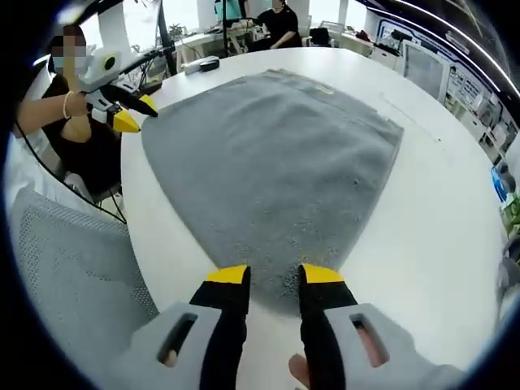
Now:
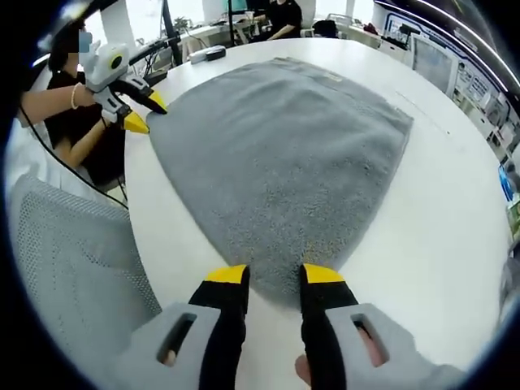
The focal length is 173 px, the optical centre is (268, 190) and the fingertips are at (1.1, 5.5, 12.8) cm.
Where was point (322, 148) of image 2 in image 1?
[314, 163]
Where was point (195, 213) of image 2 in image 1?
[191, 225]
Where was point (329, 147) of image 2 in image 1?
[320, 162]
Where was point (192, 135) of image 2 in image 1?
[187, 148]
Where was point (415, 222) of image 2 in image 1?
[405, 230]
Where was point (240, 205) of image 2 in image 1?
[236, 219]
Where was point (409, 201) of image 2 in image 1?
[398, 211]
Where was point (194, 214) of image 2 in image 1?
[190, 226]
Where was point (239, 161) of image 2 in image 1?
[233, 176]
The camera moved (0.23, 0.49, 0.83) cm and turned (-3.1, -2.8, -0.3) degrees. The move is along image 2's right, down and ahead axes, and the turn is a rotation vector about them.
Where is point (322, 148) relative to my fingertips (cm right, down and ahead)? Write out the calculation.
Same point in image 1: (314, 163)
Lens distortion: small
Without the rotation = (314, 163) rotated by (3.1, 2.8, 0.3) degrees = (324, 153)
Disparity in y = 153 - 148 = 5 px, too small to triangulate
Estimated depth ~ 17.9 cm
Right of the camera ~ 5.9 cm
Down from the camera ~ -4.6 cm
Offset = (right, down, depth) - fingertips = (5.9, -4.6, 17.9) - (1.1, 5.5, 12.8) = (4.8, -10.1, 5.1) cm
Between the fingers? no
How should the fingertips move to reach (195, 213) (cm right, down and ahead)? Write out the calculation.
Same point in image 1: (191, 225)
Lens distortion: small
Without the rotation = (191, 225) rotated by (3.1, 2.8, 0.3) degrees = (201, 214)
Disparity in x = 201 - 195 = 6 px, too small to triangulate
Estimated depth ~ 14.9 cm
Right of the camera ~ -6.8 cm
Down from the camera ~ 2.1 cm
Offset = (right, down, depth) - fingertips = (-6.8, 2.1, 14.9) - (1.1, 5.5, 12.8) = (-7.9, -3.4, 2.1) cm
Between the fingers? no
